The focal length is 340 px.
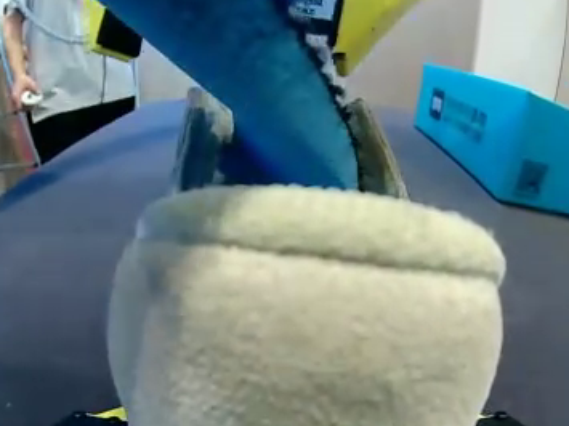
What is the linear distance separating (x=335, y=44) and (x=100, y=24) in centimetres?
6.9

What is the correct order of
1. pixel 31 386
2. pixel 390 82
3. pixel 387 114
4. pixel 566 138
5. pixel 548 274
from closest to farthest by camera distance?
pixel 31 386, pixel 548 274, pixel 566 138, pixel 387 114, pixel 390 82

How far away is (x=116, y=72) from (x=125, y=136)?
63.7 centimetres

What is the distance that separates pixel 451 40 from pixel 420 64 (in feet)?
0.708

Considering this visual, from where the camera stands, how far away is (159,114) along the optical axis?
0.698 m

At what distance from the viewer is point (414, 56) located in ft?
4.984

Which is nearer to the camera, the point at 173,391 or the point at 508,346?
the point at 173,391

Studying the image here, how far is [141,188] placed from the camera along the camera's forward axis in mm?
334

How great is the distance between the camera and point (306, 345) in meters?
0.047

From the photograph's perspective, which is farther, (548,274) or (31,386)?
(548,274)

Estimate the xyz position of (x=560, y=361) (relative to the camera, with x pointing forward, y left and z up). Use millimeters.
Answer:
(144, -175, -83)

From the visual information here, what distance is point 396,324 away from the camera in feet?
0.156

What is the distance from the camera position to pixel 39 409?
11.2cm

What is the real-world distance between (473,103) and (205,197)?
484 millimetres

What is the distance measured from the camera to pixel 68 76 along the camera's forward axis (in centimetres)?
82.6

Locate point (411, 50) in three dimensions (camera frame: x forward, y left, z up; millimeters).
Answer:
(1515, -630, 865)

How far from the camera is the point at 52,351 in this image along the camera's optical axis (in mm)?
145

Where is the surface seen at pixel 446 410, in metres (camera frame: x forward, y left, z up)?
(0.046, -0.029, -0.033)

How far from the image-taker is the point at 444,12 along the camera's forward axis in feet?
4.325

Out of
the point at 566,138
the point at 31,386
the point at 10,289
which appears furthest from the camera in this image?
the point at 566,138

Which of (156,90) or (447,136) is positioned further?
(156,90)

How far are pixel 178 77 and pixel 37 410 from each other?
193.5 cm

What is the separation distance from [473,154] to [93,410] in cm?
49.2
